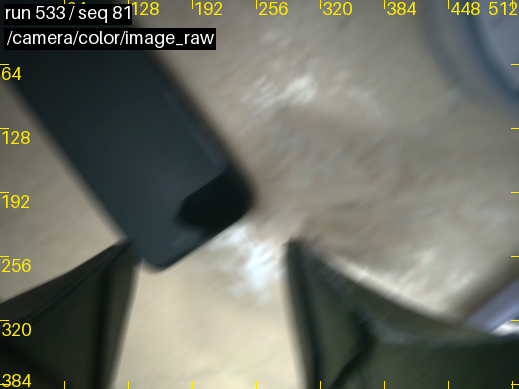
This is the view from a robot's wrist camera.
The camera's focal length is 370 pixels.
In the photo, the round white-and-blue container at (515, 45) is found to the right of the gripper.
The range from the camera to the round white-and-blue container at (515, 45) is 5 cm.
